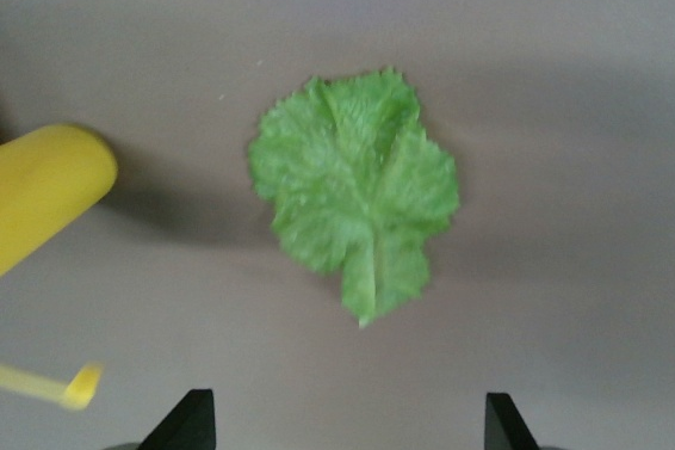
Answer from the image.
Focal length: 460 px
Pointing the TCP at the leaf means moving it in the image up.
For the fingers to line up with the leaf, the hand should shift 0.7 cm to the left.
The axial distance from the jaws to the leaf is 11.2 cm.
